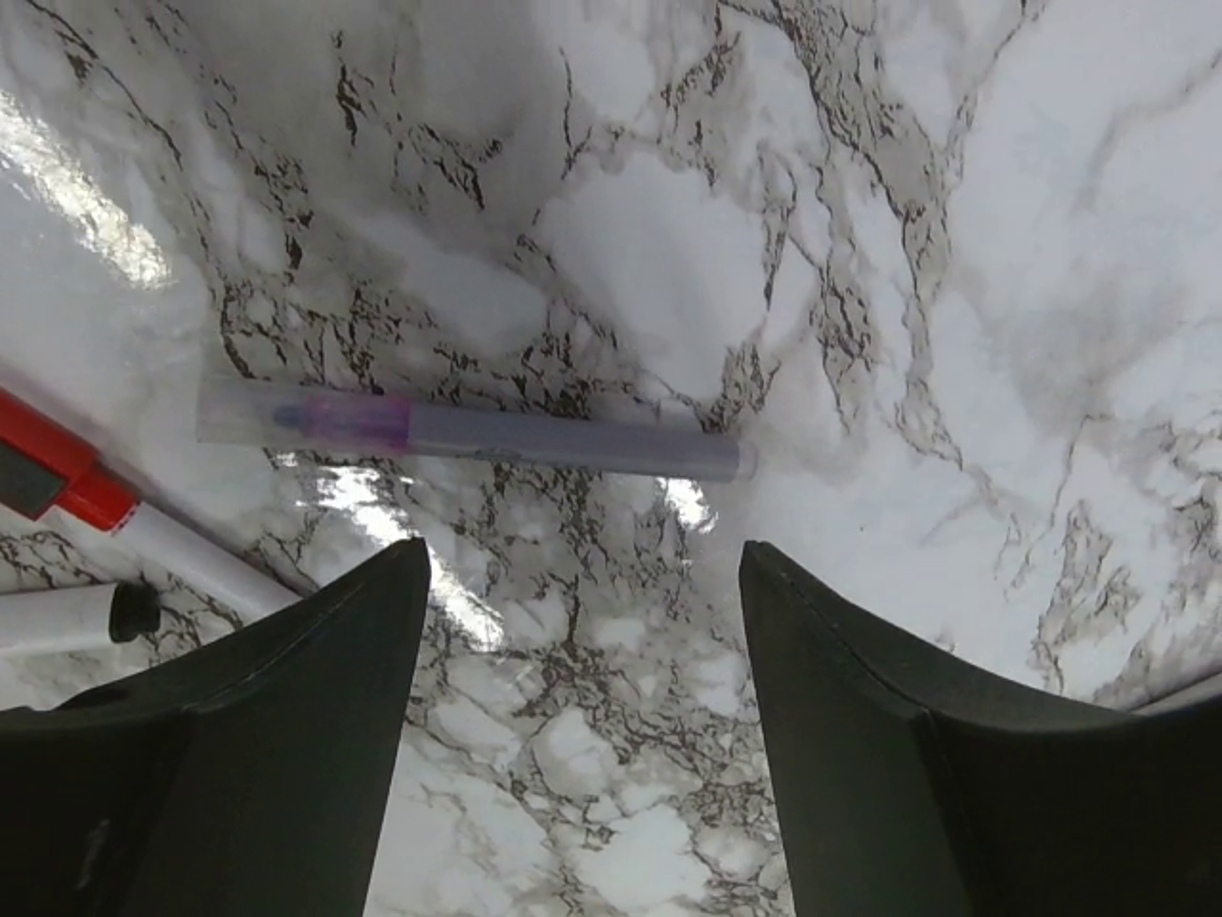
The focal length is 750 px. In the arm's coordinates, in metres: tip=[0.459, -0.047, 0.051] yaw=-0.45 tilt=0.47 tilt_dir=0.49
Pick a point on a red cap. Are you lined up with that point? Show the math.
Red cap: pixel (48, 467)
Spot straight below the gripper: (549, 483)
Gap right in the image ≈ -0.094 m
Gap up in the image ≈ 0.025 m
Image right, in the arm's axes = (cos(yaw), sin(yaw)) = (cos(-0.45), sin(-0.45)) = (0.900, -0.435)
Image up, in the arm's axes = (-sin(yaw), cos(yaw)) = (0.435, 0.900)
Move = gap right × image right + gap up × image up = -0.094 × (0.900, -0.435) + 0.025 × (0.435, 0.900) = (-0.074, 0.063) m
Target = tip + move = (0.459, -0.047) + (-0.074, 0.063) = (0.385, 0.016) m
Length of the move = √((-0.074)² + 0.063²) = 0.097 m
Lined up (within 0.02 m)? 0.097 ≥ 0.02, so no
